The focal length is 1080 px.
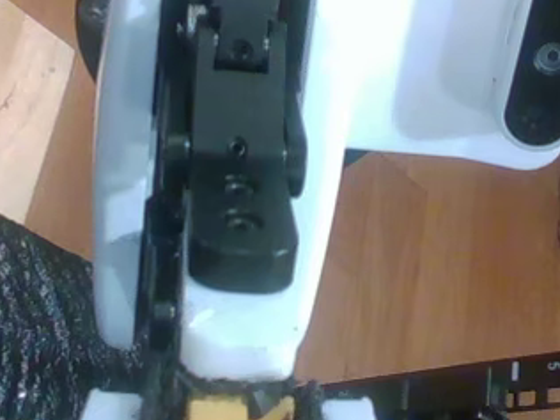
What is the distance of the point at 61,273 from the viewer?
0.57m

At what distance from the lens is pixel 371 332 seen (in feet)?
7.35

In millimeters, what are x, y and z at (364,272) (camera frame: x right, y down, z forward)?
(175, 129, 2263)

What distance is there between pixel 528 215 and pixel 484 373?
7.777 feet

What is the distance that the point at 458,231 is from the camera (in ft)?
8.46

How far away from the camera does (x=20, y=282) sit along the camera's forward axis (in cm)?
55.3

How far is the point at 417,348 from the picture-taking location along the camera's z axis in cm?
235.3

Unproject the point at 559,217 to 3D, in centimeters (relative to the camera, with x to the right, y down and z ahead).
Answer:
(76.0, 1.9, 299.1)

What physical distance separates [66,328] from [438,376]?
0.20 m

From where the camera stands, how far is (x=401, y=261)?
2375 millimetres

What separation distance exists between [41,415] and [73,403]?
20 mm

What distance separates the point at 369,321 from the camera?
2241 millimetres

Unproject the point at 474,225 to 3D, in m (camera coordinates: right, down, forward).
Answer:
(0.470, 0.038, 2.642)

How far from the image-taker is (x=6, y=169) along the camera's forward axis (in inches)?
26.63

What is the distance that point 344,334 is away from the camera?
2.17m
